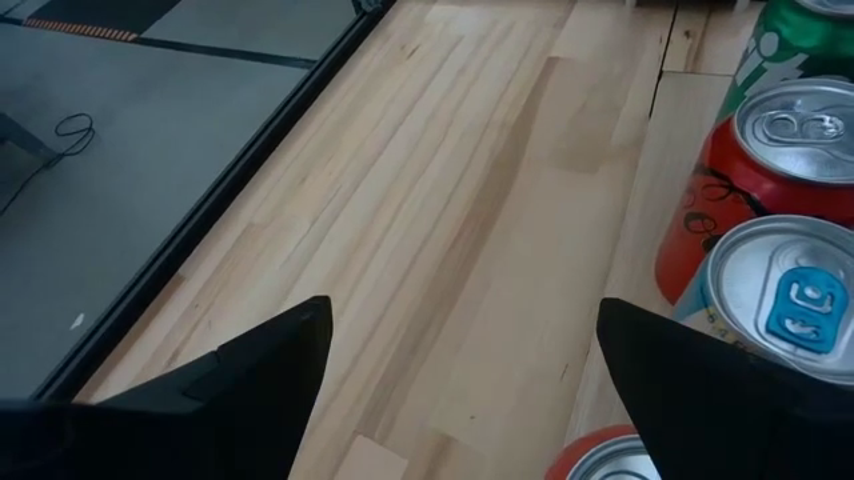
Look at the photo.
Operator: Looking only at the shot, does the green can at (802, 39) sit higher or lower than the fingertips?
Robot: Higher
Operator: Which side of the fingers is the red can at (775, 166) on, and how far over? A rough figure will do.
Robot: Right by 12 cm
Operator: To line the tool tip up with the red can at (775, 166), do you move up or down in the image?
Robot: Up
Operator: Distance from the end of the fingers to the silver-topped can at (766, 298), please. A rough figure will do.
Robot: 9 cm
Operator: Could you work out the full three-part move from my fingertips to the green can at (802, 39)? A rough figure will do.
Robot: Right by 16 cm, up by 8 cm, forward by 12 cm
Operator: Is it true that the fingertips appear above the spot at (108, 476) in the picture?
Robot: Yes
